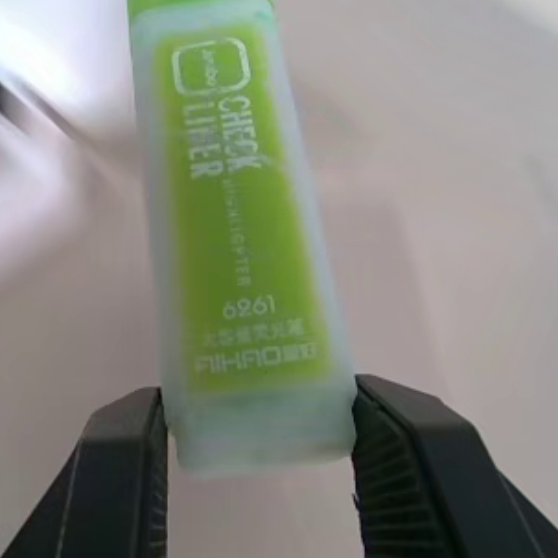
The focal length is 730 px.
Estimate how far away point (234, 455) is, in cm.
9.2
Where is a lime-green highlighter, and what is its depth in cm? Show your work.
Position in the image: (234, 197)
Edges: (149, 190), (308, 175)
Size in pixels = sqrt((308 - 149)**2 + (190 - 175)**2) = 160 px
True size ~ 2.2 cm
Depth = focal length * true size / size in pixels = 730 * 2.2 / 160 = 10.0 cm
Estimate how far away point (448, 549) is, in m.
0.06
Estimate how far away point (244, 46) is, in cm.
10.9
